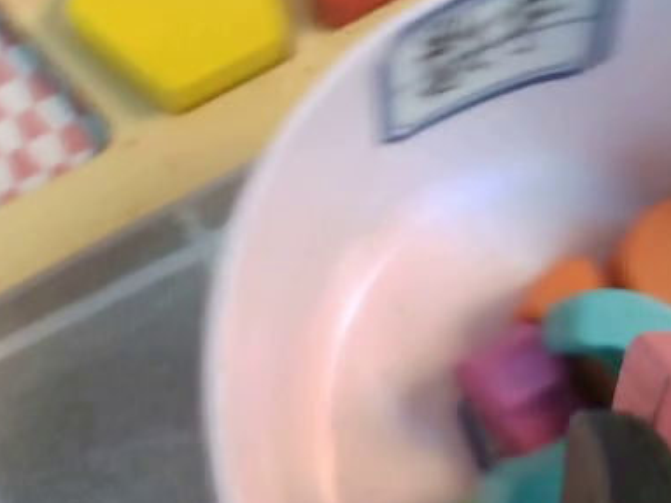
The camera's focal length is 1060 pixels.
[request] Please compute the straight-line distance between the pale pink-white bowl at <346, 312> and the spot at pixel <261, 253>. [meters] Use a full sentence.
[reply] The pale pink-white bowl at <346, 312> and the spot at pixel <261, 253> are 0.036 meters apart.
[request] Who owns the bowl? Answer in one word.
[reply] Unknown
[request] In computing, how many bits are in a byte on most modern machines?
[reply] Eight bits
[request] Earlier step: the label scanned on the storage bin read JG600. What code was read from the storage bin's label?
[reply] JG600
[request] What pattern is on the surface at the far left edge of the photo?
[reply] It has a red and white checkered pattern.
[request] Depth estimate for the pale pink-white bowl at <346, 312>, please. [meters] Use a full sentence.
[reply] Along the camera's viewing axis, the pale pink-white bowl at <346, 312> is 0.171 meters out.
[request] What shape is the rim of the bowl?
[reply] Curved, like a circle
